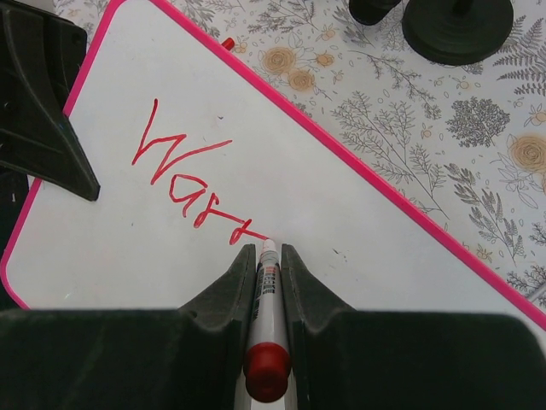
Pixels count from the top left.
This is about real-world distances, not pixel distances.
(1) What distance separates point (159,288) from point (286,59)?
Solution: 0.305 meters
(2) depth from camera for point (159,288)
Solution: 0.228 meters
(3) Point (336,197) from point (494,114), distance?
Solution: 0.278 meters
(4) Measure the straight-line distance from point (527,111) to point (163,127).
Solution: 0.364 meters
